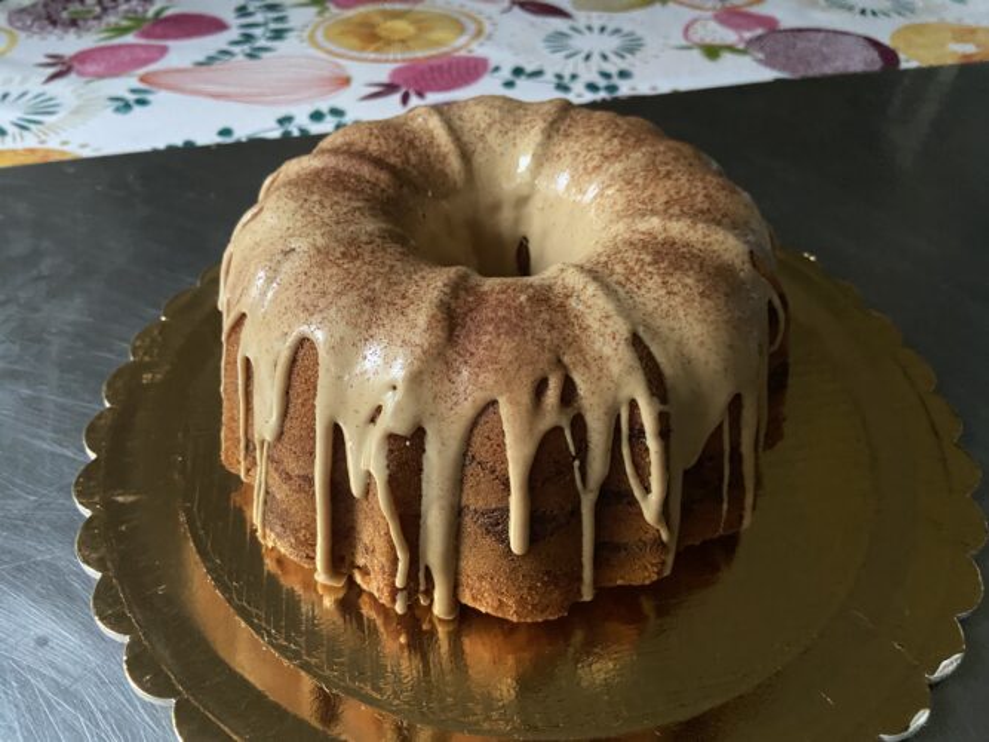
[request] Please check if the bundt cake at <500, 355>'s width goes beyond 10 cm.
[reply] Yes.
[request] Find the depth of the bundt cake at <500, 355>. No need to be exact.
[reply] 70 cm.
